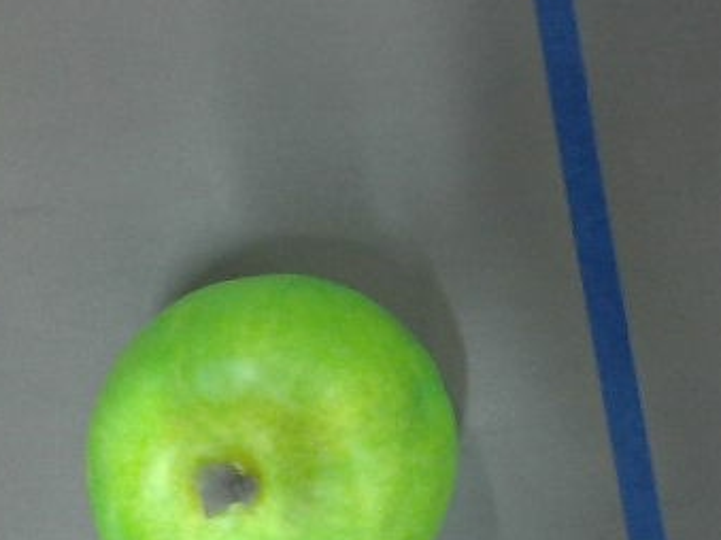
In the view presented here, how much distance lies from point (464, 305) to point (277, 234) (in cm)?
5.2

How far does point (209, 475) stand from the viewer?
7.77 inches

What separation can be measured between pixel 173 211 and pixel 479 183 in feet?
0.260

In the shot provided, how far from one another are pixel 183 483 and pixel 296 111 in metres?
0.102

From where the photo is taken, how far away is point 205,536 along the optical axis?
0.198 meters

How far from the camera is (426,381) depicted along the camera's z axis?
0.708 feet

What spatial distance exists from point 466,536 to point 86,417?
106mm

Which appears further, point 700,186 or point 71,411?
point 71,411

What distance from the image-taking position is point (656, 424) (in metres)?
0.255

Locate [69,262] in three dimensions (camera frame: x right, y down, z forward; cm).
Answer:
(-7.5, -0.2, 26.4)

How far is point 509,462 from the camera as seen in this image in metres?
0.259

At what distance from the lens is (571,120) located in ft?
0.816

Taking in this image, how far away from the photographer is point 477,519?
0.859ft

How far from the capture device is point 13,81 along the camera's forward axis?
260 millimetres

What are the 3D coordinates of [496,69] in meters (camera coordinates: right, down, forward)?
(0.035, -0.051, 0.249)

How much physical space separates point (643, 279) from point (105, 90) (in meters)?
0.146

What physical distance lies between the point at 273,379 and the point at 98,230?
3.44 inches

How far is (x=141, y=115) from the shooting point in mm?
258

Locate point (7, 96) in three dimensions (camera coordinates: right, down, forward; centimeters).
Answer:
(-8.9, -4.4, 26.1)
